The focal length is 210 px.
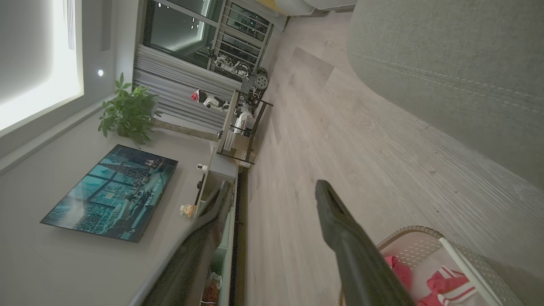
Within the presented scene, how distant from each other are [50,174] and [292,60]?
271.5cm

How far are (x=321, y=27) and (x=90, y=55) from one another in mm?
3373

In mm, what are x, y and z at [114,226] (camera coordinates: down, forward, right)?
(623, 1771, -1331)

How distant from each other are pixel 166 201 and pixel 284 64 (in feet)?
6.53

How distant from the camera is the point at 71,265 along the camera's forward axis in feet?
4.94

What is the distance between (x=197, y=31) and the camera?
3.51 m

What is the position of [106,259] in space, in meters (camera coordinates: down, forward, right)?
(0.824, 1.610, -1.278)

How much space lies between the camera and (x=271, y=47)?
11.259ft

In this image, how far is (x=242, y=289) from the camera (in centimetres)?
168.6

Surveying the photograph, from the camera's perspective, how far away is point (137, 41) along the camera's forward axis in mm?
3381

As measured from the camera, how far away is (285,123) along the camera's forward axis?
1789 mm

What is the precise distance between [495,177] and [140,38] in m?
4.43

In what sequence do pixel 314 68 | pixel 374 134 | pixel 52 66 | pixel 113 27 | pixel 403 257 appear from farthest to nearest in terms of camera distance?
pixel 113 27, pixel 52 66, pixel 314 68, pixel 374 134, pixel 403 257

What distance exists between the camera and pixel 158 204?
7.022 ft

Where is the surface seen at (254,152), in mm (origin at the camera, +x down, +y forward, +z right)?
(-9, 2652, -214)

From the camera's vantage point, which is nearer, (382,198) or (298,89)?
(382,198)

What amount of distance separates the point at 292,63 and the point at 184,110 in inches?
91.21

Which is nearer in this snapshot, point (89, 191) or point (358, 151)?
point (358, 151)

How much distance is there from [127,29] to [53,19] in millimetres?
1025

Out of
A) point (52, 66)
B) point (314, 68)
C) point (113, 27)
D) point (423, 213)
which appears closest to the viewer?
point (423, 213)

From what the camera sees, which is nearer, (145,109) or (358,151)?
(358,151)

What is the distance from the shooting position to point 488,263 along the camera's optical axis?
1.210 feet

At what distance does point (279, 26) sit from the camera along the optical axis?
3.06 meters
